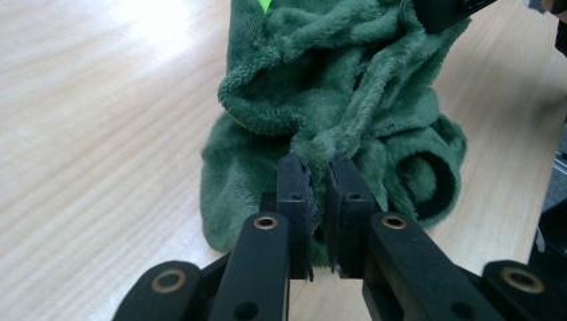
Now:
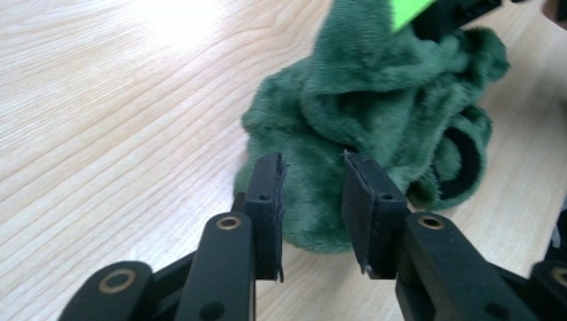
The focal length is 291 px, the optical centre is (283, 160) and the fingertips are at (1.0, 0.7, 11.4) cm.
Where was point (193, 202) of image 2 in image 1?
[173, 241]
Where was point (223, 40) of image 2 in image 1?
[200, 70]
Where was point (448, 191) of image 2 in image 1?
[425, 212]
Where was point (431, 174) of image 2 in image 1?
[406, 197]
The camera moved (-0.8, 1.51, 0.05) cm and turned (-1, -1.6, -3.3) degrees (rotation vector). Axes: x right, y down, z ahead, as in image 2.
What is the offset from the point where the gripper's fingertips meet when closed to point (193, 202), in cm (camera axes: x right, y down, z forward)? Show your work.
Match in image 1: (173, 241)
Lens distortion: small
Corrected for the turn = (173, 241) rotated by (1, 1.6, 3.3) degrees = (178, 229)
Disparity in y = 229 - 202 = 27 px
Pixels from centre = 229 - 160 = 69 px
Depth = (focal length × move down - pixels from centre × move ahead) / disparity = (291 × 1.51 - 69 × 0.05) / 27 = (439.41 - 3.45) / 27 = 435.96 / 27 = 16.1 cm
Right of the camera = (x - centre x) × depth / focal length = (193 - 283) × 16.1 / 291 = -5.0 cm
Down from the camera = (y - centre y) × depth / focal length = (202 - 160) × 16.1 / 291 = 2.3 cm
From the fingertips = (right, down, depth) - fingertips = (-5.0, 2.3, 16.1) - (1.0, 0.7, 11.4) = (-6.0, 1.6, 4.7) cm
Would the fingertips close on that exact spot? no
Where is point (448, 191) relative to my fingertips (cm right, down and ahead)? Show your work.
Match in image 1: (425, 212)
Lens distortion: small
Corrected for the turn = (425, 212) rotated by (1, 1.6, 3.3) degrees = (432, 216)
Disparity in y = 216 - 191 = 25 px
Pixels from centre = 216 - 160 = 56 px
Depth = (focal length × move down - pixels from centre × move ahead) / disparity = (291 × 1.51 - 56 × 0.05) / 25 = (439.41 - 2.8) / 25 = 436.61 / 25 = 17.5 cm
Right of the camera = (x - centre x) × depth / focal length = (448 - 283) × 17.5 / 291 = 9.9 cm
Down from the camera = (y - centre y) × depth / focal length = (191 - 160) × 17.5 / 291 = 1.9 cm
From the fingertips = (right, down, depth) - fingertips = (9.9, 1.9, 17.5) - (1.0, 0.7, 11.4) = (8.9, 1.2, 6.1) cm
Would the fingertips close on that exact spot? no
